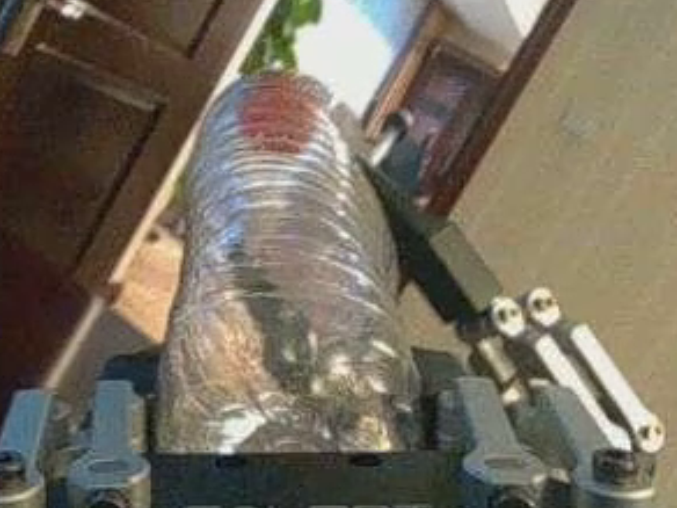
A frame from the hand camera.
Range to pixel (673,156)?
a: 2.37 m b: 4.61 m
a: 2.37 m
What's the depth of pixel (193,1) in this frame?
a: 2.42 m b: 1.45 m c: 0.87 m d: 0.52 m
a: 2.42 m
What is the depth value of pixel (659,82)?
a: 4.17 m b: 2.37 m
b: 2.37 m
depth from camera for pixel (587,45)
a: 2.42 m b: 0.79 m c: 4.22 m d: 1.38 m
a: 2.42 m
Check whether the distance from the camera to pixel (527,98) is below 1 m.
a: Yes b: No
b: No
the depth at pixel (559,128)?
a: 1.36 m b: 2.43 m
b: 2.43 m
